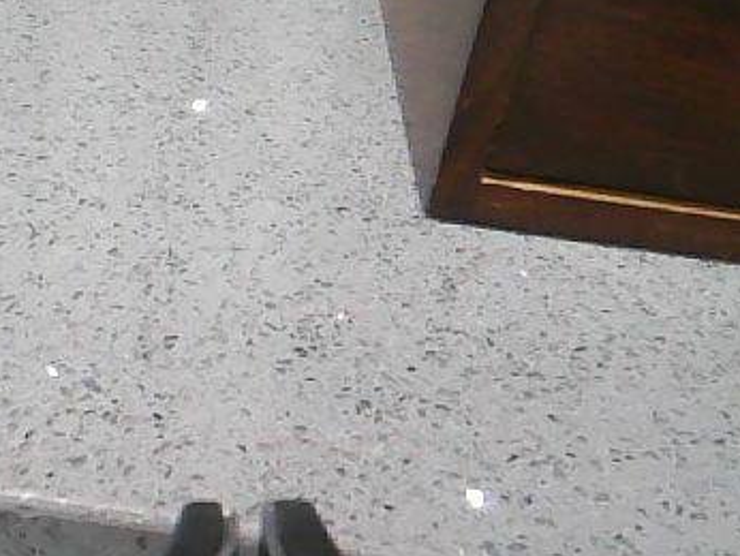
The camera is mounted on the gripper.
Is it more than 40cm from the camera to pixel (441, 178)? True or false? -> false
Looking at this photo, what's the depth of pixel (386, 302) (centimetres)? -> around 25.2cm
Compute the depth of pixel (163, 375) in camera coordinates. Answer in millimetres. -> around 215mm
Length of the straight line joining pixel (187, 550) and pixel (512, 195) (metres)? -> around 0.198m
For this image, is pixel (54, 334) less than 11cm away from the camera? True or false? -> false
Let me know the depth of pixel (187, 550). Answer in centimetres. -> around 9.7cm
